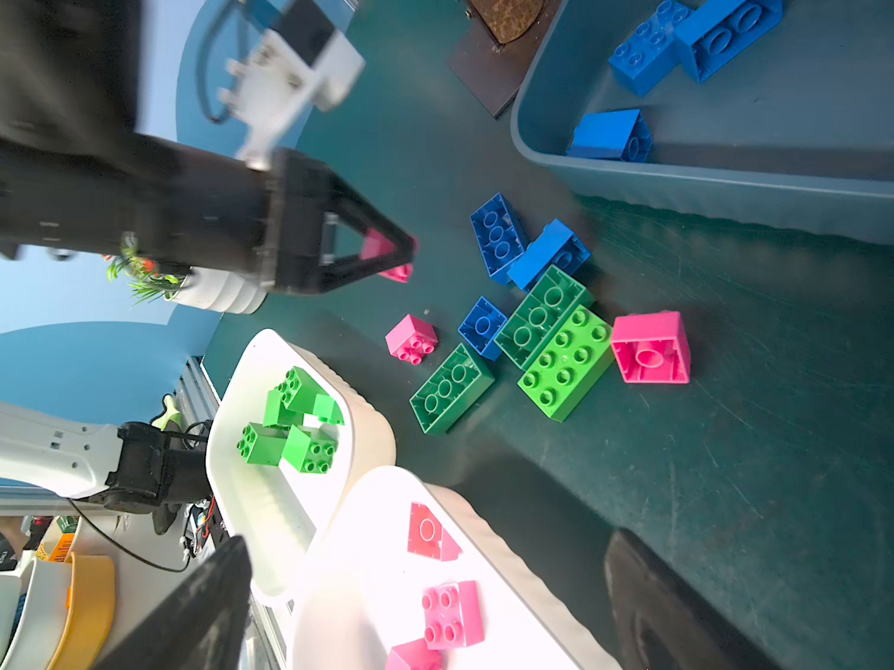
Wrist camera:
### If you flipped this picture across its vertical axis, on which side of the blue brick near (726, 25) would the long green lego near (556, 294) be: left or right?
Right.

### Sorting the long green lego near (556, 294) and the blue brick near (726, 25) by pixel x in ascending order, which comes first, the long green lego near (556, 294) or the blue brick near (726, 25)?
The long green lego.

